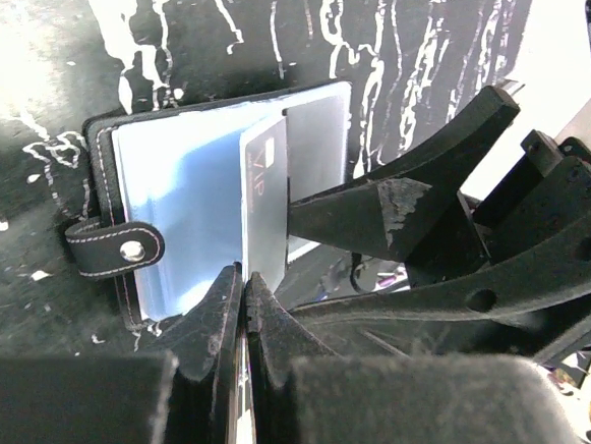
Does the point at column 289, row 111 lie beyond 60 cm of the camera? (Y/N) N
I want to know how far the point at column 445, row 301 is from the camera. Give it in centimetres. 15.5 cm
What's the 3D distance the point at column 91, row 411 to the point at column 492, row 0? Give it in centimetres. 51.0 cm
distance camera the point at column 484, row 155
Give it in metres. 0.211 m
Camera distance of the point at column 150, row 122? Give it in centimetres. 17.7 cm
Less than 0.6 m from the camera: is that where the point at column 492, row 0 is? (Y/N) Y
